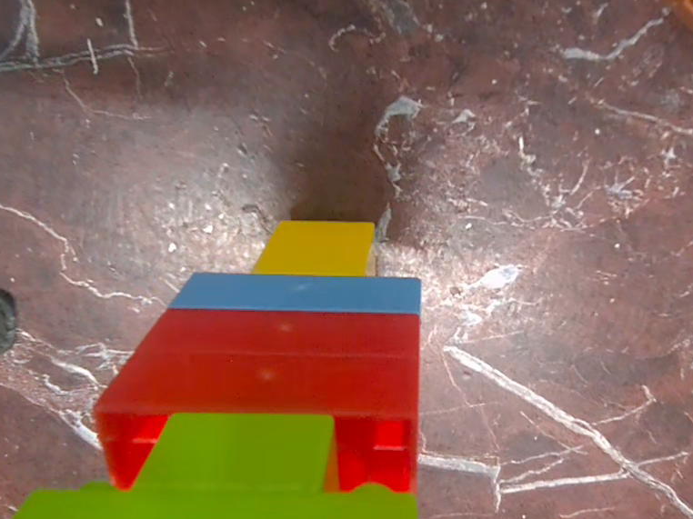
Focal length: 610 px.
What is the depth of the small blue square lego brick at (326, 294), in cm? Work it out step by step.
Physical span ≈ 6.1 cm
Edges: (180, 291), (420, 296)
Span in pixels = √((420 - 180)² + (296 - 291)²) = 240 px
Depth = focal length × physical span / span in pixels = 610 × 6.1 / 240 = 15.5 cm
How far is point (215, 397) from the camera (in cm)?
12.2
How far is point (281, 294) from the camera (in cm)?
15.7
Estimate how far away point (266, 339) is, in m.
0.139
